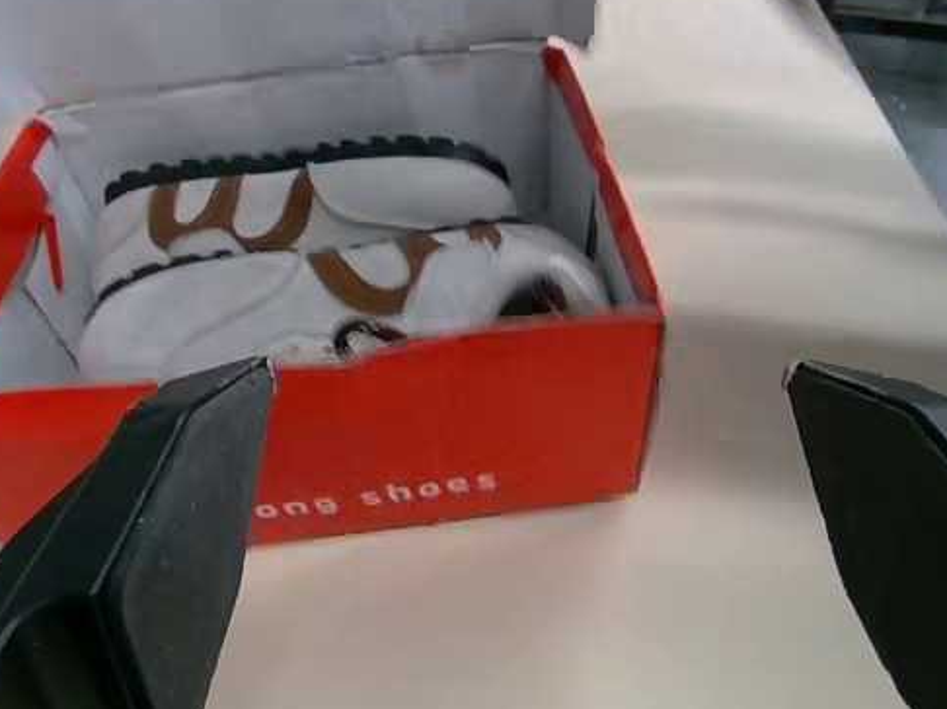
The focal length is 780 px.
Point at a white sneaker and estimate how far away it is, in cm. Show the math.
Location: (328, 306)
Edge pixels: (85, 334), (593, 268)
Apparent size = sqrt((593 - 85)^2 + (334 - 268)^2) = 512 px
True size: about 16.3 cm
Distance from the camera = focal length * true size / apparent size = 780 * 16.3 / 512 = 24.8 cm
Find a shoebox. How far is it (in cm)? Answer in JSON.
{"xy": [164, 20], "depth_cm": 26.7}
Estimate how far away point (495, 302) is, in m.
0.24
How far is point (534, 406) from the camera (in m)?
0.21
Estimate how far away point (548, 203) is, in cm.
32.1
